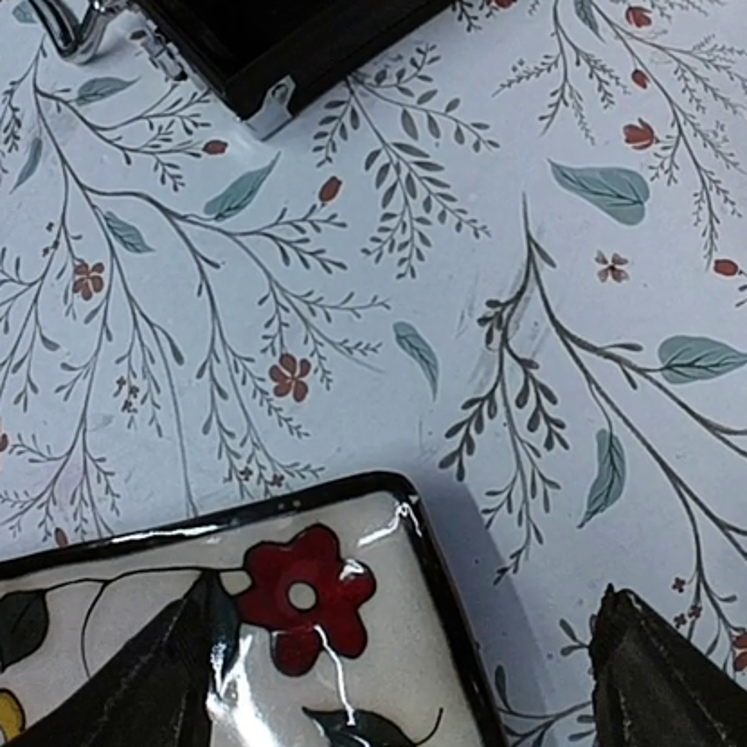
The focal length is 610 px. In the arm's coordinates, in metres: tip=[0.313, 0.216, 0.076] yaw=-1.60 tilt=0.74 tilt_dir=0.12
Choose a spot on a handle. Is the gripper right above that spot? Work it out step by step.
Handle: at (76, 40)
Spot straight below the gripper: (429, 585)
Offset right in the picture ≈ -0.143 m
Offset up in the picture ≈ 0.203 m
Picture right, in the arm's axes = (cos(yaw), sin(yaw)) = (cos(-1.60), sin(-1.60)) = (-0.029, -1.000)
Picture up, in the arm's axes = (-sin(yaw), cos(yaw)) = (1.000, -0.029)
Move = offset right · picture right + offset up · picture up = -0.143 · (-0.029, -1.000) + 0.203 · (1.000, -0.029) = (0.207, 0.137) m
Target = tip + move = (0.313, 0.216) + (0.207, 0.137) = (0.520, 0.353) m
Distance to move = √(0.207² + 0.137²) = 0.248 m
Lined up (within 0.02 m)? 0.248 ≥ 0.02, so no
